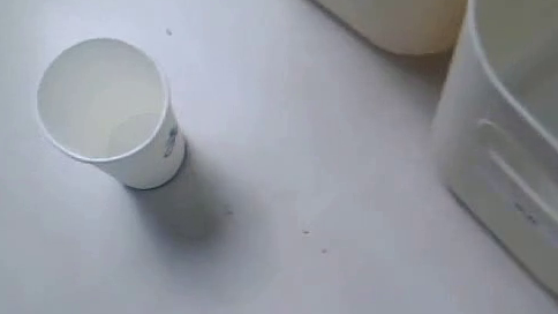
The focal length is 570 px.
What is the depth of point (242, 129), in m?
0.38
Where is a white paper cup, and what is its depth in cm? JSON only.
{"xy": [106, 113], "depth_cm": 36.8}
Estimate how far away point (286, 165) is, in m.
0.37
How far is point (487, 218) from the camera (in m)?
0.32
